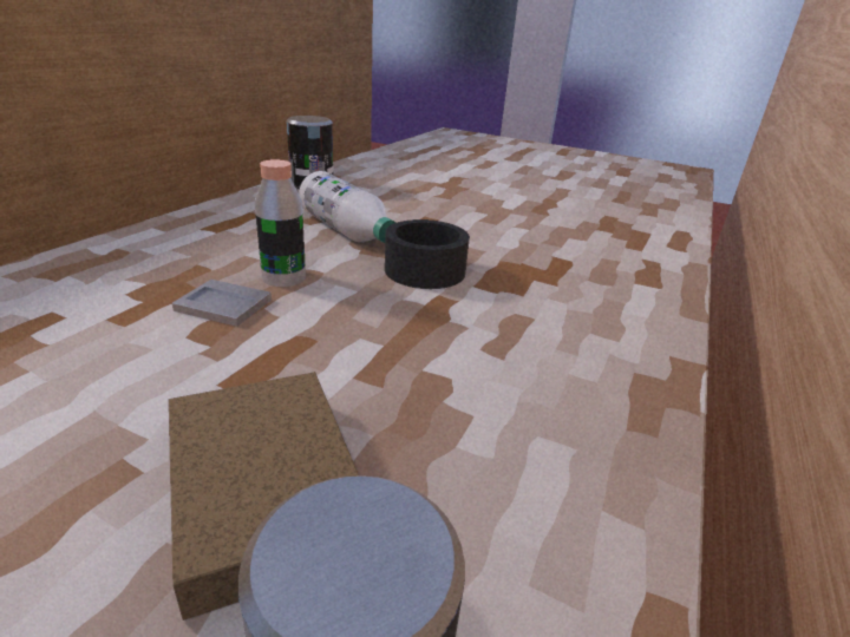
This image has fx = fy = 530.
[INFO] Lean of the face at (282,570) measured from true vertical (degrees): 90 deg
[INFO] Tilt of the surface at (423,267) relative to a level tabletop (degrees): 90 deg
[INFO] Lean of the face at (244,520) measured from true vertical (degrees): 90 deg
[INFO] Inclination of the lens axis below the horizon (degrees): 30 deg
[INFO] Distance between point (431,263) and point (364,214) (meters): 0.14 m
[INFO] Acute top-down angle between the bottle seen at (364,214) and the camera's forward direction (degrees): 40 deg
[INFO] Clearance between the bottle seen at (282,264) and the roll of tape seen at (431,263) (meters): 0.09 m
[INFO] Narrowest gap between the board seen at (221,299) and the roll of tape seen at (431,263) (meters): 0.14 m
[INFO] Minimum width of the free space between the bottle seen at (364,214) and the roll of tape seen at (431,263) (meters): 0.01 m
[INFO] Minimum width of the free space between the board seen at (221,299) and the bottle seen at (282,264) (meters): 0.03 m
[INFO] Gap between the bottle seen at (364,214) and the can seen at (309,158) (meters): 0.11 m
